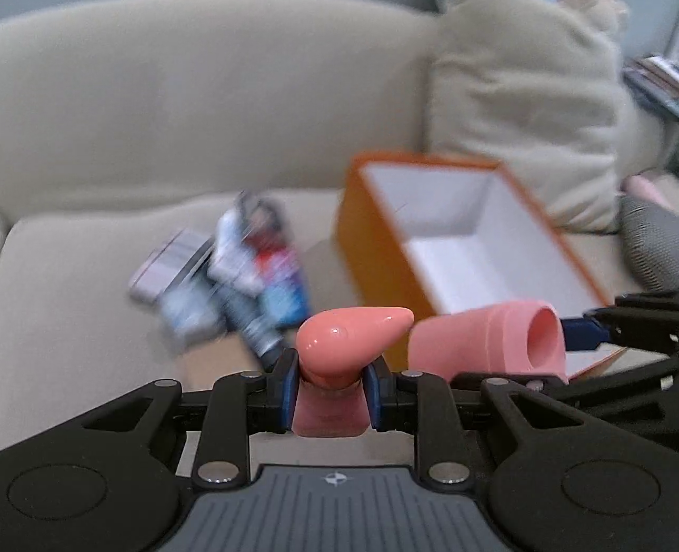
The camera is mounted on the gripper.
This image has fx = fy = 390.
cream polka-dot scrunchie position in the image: Not in this picture.
